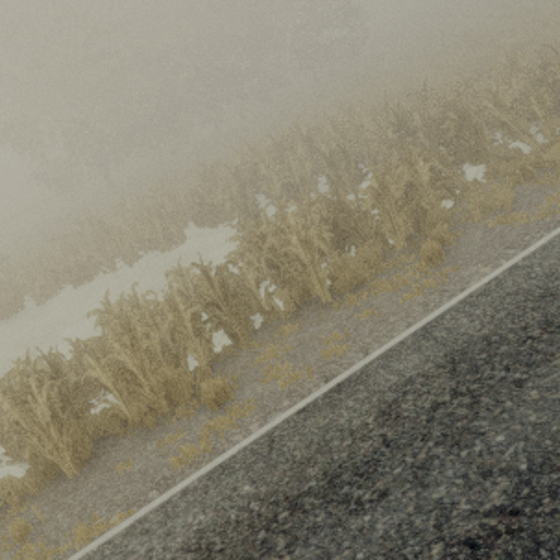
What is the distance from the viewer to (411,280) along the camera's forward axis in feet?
36.5

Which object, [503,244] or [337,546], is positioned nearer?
[337,546]

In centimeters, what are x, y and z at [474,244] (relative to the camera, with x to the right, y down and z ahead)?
(337, -61, 1149)

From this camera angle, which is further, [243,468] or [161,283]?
[161,283]

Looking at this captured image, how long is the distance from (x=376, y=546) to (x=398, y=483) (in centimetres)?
82

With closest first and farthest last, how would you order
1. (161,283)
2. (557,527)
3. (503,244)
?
1. (557,527)
2. (503,244)
3. (161,283)

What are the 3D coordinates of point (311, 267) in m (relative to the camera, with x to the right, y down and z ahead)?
(0.50, -0.23, 11.34)

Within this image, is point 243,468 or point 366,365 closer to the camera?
point 243,468

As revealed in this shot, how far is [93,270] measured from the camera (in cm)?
2156

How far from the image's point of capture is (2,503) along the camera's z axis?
28.4 feet

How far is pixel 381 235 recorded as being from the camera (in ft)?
43.4

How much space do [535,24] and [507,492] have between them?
28.3 meters

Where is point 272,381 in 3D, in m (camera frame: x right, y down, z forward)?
(-0.18, 1.64, 9.58)

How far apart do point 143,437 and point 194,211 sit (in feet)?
40.1

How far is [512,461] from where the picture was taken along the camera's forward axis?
611 cm

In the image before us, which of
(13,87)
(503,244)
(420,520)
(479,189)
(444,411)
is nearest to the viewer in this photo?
(420,520)

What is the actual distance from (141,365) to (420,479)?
5002mm

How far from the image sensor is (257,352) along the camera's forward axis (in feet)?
34.8

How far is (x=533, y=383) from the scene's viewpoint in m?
7.06
